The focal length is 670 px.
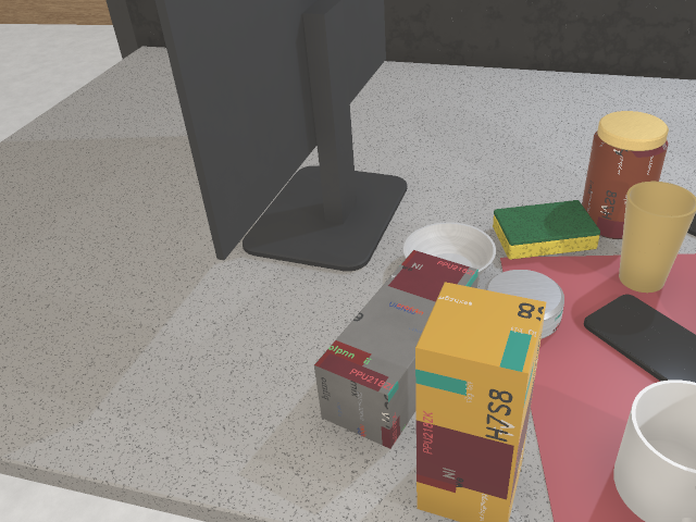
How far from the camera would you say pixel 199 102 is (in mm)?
559

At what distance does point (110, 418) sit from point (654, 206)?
61.6 cm

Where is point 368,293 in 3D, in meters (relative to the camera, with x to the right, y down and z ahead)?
(0.024, 0.037, 0.774)

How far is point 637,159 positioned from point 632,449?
37.1 centimetres

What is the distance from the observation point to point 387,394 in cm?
55.6

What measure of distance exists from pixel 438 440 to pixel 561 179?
22.53 inches

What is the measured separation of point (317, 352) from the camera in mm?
704

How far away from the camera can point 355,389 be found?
577 mm

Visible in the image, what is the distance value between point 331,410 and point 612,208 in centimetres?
43.0

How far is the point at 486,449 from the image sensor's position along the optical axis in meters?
0.470

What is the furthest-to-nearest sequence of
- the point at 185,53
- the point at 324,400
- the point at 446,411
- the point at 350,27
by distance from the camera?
the point at 350,27 > the point at 324,400 > the point at 185,53 > the point at 446,411

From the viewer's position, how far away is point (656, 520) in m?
0.515

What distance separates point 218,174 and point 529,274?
0.350 metres

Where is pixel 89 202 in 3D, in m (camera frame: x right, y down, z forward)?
(-0.370, -0.083, 0.975)

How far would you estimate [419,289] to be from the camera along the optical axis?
65.9 cm

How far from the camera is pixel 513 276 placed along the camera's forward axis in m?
0.722

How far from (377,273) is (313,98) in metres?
0.219

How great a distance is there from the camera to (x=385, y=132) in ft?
3.586

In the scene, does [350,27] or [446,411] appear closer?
[446,411]

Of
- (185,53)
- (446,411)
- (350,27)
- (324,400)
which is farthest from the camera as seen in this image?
(350,27)

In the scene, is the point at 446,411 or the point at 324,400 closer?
the point at 446,411

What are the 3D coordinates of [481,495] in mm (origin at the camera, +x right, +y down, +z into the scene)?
(102, 180, 506)
